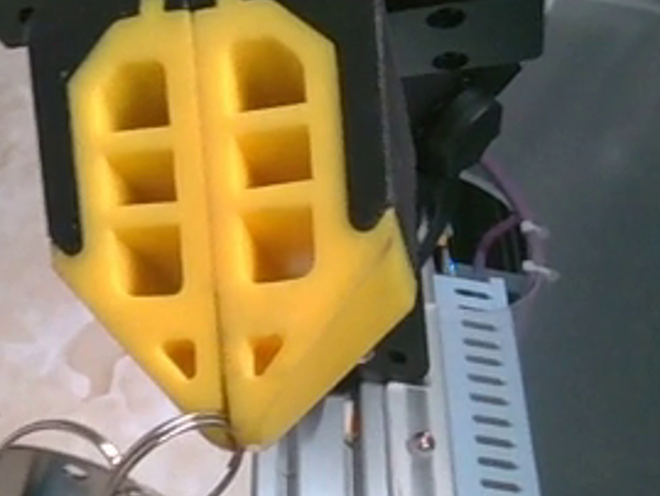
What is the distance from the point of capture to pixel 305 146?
5.36 inches

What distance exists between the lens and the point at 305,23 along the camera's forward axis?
0.132 meters

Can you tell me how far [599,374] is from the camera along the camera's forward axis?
50.3 cm

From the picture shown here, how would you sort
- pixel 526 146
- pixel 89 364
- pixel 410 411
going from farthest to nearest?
pixel 526 146 → pixel 410 411 → pixel 89 364

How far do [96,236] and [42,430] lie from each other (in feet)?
0.923

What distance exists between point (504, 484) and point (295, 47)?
0.349 meters

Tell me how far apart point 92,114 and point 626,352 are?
16.85 inches

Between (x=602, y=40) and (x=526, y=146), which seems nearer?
(x=526, y=146)

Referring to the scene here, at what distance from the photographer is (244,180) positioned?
5.39 inches

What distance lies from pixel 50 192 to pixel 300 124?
3.8cm

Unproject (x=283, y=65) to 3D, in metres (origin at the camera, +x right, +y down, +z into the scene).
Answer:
(-0.007, -0.026, 0.137)

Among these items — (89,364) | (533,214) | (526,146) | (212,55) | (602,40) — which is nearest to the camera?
(212,55)

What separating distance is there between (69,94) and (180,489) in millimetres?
287

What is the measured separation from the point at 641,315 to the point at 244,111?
17.19 inches

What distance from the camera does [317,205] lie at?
13.3 cm

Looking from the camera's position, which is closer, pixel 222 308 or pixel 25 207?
pixel 222 308

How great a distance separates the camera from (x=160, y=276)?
0.483ft

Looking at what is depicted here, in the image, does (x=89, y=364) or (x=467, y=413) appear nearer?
(x=89, y=364)

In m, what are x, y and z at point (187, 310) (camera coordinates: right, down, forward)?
(-0.020, 0.009, 0.136)

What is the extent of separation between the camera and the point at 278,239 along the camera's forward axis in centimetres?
13.9

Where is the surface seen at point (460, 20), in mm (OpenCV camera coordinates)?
(23, -41, 181)

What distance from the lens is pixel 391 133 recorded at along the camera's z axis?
0.445 ft

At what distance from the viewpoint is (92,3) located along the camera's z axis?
0.457 ft
